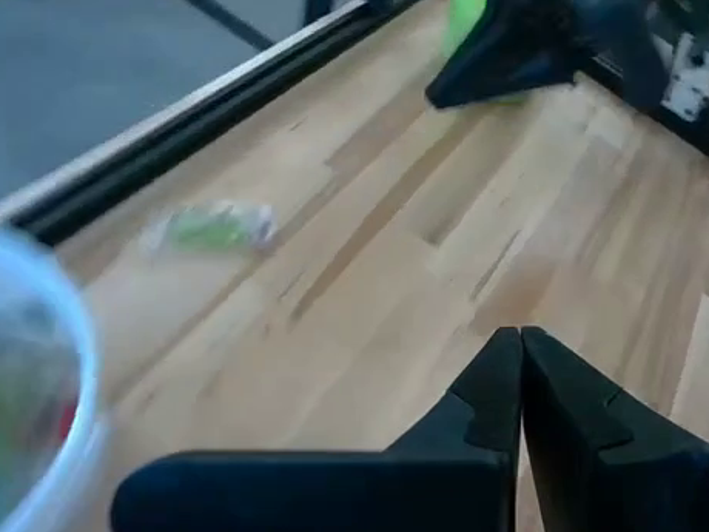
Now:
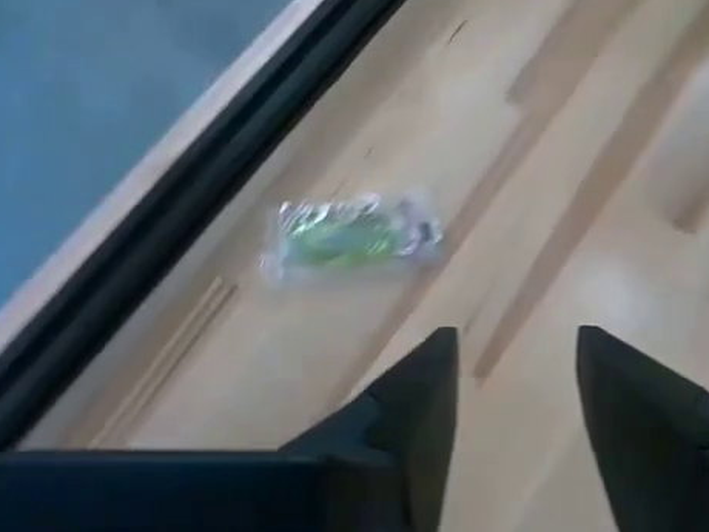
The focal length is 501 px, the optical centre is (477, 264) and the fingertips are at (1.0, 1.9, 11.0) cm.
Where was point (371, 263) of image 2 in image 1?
[223, 245]
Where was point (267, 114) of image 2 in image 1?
[167, 147]
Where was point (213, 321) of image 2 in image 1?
[105, 268]
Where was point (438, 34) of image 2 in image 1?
[284, 125]
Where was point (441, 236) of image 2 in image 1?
[274, 235]
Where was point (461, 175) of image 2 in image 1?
[292, 202]
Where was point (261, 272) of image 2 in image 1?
[141, 243]
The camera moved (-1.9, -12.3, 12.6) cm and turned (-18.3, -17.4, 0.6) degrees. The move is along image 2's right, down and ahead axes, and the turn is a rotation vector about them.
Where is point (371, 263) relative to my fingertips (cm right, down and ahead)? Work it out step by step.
Match in image 1: (223, 245)
Lens distortion: small
Corrected for the turn = (223, 245) rotated by (18.3, 17.4, -0.6) degrees = (384, 88)
Disparity in y = 88 - 263 = -175 px
Pixels from centre = 88 - 264 = -176 px
Depth = (focal length * move down - pixels from centre * move ahead) / disparity = (501 * (-12.3) - (-176) * 12.6) / (-175) = (-6162.3 - (-2217.6)) / (-175) = -3944.7 / (-175) = 22.5 cm
Right of the camera = (x - centre x) * depth / focal length = (371 - 477) * 22.5 / 501 = -4.8 cm
Down from the camera = (y - centre y) * depth / focal length = (263 - 264) * 22.5 / 501 = 0.0 cm
From the fingertips = (right, down, depth) - fingertips = (-4.8, 0.0, 22.5) - (1.0, 1.9, 11.0) = (-5.8, -1.9, 11.5) cm
Is that point where the fingertips would close? no
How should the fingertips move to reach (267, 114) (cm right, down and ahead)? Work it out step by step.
Match in image 1: (167, 147)
Lens distortion: small
Corrected for the turn = (167, 147) rotated by (18.3, 17.4, -0.6) degrees = (323, -10)
Disparity in y = -10 - 114 = -124 px
Pixels from centre = -10 - 264 = -274 px
Depth = (focal length * move down - pixels from centre * move ahead) / disparity = (501 * (-12.3) - (-274) * 12.6) / (-124) = (-6162.3 - (-3452.4)) / (-124) = -2709.9 / (-124) = 21.9 cm
Right of the camera = (x - centre x) * depth / focal length = (267 - 477) * 21.9 / 501 = -9.2 cm
Down from the camera = (y - centre y) * depth / focal length = (114 - 264) * 21.9 / 501 = -6.6 cm
From the fingertips = (right, down, depth) - fingertips = (-9.2, -6.6, 21.9) - (1.0, 1.9, 11.0) = (-10.2, -8.5, 10.9) cm
Is that point where the fingertips would close? no
